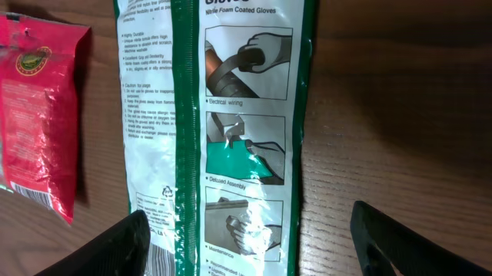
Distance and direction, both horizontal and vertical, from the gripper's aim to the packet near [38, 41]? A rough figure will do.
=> For a straight-on approach to the packet near [38, 41], shift the end effector 0.16 meters to the left and 0.06 meters up.
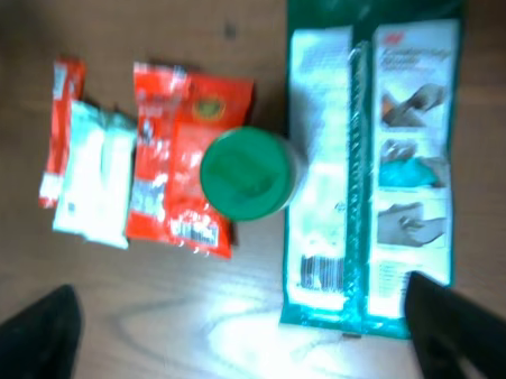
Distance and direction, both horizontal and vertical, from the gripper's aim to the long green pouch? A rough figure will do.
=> For a straight-on approach to the long green pouch, shift the end effector 0.12 meters to the right and 0.06 meters up.
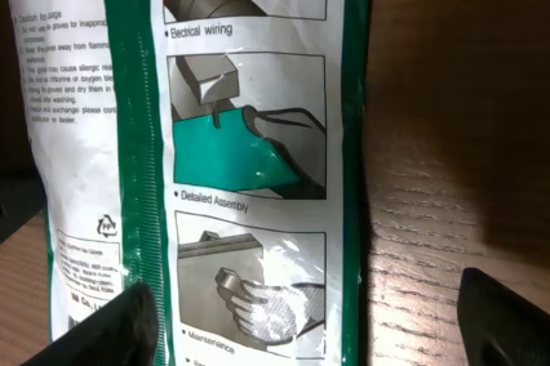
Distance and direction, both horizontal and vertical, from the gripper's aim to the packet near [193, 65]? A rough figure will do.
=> For a straight-on approach to the packet, shift the end effector 0.03 meters to the left and 0.05 meters up.
